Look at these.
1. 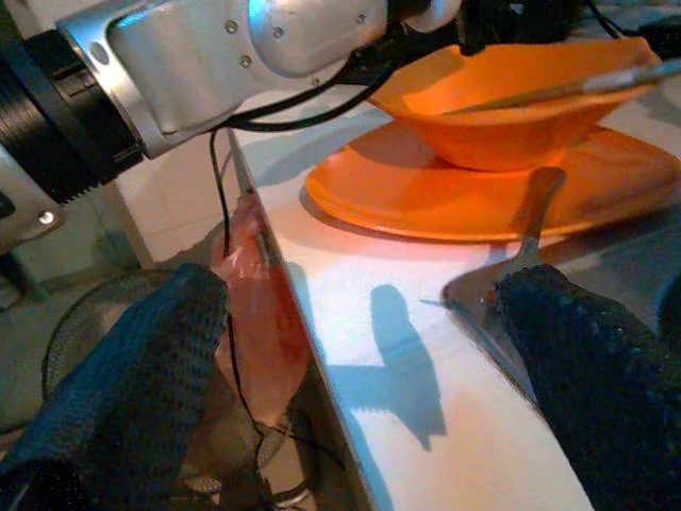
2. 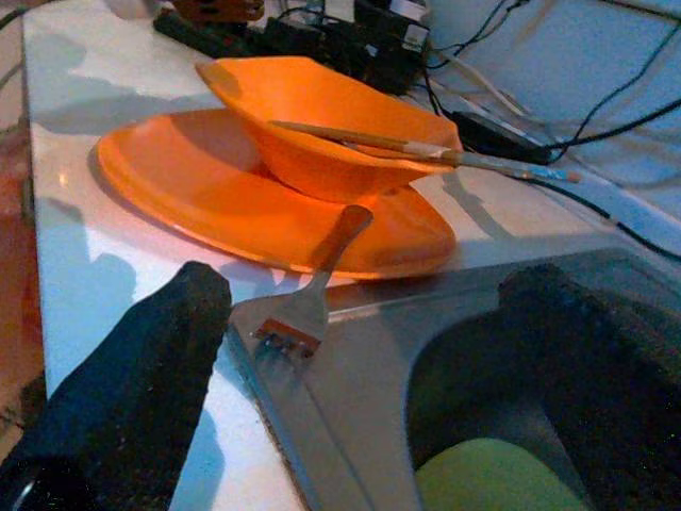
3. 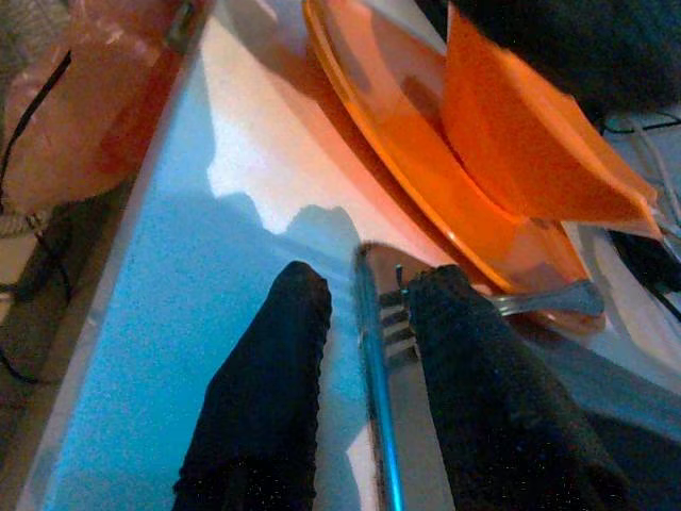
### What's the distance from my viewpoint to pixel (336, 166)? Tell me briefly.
17.2 cm from the camera.

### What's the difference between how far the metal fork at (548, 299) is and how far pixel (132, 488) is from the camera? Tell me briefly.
It's 12.1 cm farther away.

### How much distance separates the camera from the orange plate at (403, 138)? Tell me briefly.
Close to 22.3 cm.

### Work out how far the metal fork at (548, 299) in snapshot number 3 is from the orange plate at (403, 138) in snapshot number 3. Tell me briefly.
10.6 cm or so.

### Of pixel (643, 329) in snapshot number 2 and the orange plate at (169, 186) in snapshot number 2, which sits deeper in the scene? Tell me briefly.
It's the orange plate at (169, 186) in snapshot number 2.

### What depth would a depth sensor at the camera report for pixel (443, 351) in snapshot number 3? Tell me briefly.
Roughly 8.0 cm from the viewpoint.

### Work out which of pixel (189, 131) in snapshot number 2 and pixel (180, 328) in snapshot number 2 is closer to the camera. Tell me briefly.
Closer: pixel (180, 328) in snapshot number 2

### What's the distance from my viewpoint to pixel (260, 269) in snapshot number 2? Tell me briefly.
23.5 cm from the camera.

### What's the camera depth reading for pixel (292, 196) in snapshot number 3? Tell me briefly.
Its depth is about 14.6 cm.

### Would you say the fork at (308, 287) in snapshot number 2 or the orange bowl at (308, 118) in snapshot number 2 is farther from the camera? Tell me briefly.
The orange bowl lies farther out.

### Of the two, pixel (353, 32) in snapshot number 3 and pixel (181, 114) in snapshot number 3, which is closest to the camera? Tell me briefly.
Pixel (181, 114) in snapshot number 3 is closer.

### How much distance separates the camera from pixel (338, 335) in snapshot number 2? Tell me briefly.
The camera is 21.3 cm from pixel (338, 335) in snapshot number 2.

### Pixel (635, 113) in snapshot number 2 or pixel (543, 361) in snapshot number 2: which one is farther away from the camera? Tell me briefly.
Farther: pixel (635, 113) in snapshot number 2

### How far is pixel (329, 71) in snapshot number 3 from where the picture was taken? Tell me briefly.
The depth is 17.1 cm.

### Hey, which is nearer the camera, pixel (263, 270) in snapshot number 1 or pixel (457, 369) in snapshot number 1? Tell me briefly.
The nearer one is pixel (457, 369) in snapshot number 1.

